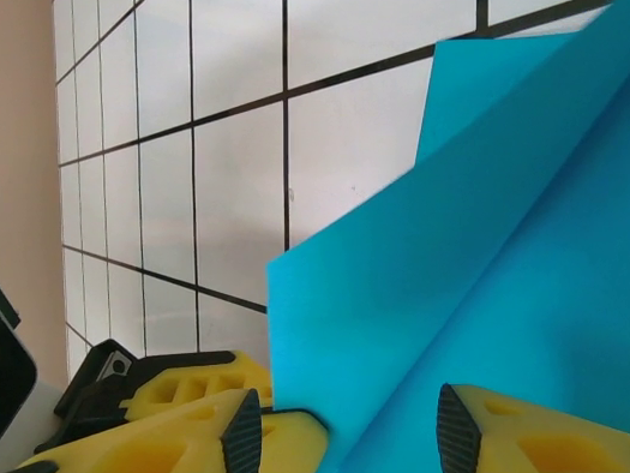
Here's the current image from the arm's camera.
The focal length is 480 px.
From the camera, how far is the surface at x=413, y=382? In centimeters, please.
Its depth is about 14.9 cm.
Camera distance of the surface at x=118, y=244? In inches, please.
I'd estimate 16.8 in.
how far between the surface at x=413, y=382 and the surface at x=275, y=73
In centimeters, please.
Around 14.7 cm, point to point.
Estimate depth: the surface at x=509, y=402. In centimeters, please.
That's 7.8 cm.
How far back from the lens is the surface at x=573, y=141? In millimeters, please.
It's about 104 mm away.
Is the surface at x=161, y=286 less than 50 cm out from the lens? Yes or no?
Yes
